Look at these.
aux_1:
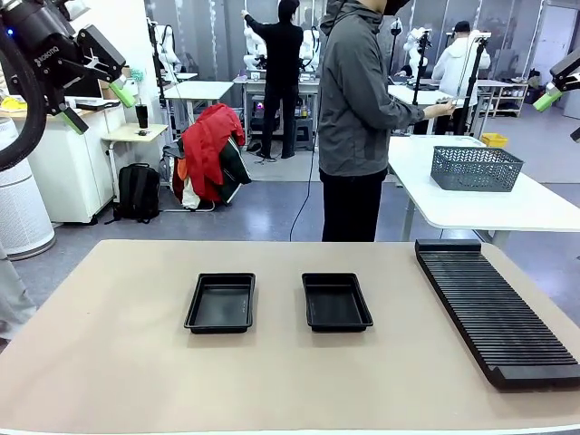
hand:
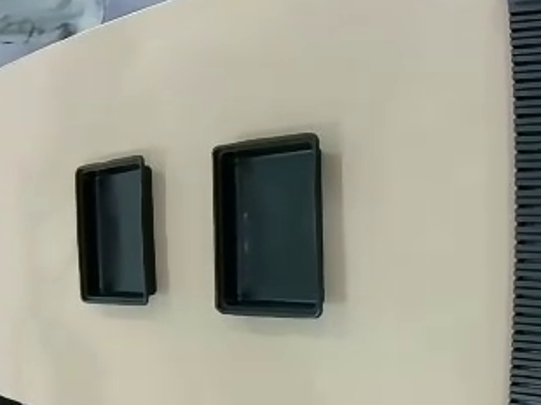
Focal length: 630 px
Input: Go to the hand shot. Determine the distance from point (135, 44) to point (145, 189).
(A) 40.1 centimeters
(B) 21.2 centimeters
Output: B
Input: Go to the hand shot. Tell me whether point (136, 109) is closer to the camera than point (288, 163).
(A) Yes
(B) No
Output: B
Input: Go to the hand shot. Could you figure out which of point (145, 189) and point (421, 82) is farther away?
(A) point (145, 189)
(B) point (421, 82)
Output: A
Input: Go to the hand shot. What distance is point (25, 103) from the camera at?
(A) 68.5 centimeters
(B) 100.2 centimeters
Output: B
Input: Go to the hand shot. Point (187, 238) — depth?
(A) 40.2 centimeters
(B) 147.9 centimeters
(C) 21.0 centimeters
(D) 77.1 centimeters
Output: D
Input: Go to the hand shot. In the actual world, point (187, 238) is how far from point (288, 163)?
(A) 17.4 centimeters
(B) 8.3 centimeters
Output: A
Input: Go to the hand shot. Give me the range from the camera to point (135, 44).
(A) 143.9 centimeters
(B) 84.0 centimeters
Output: B
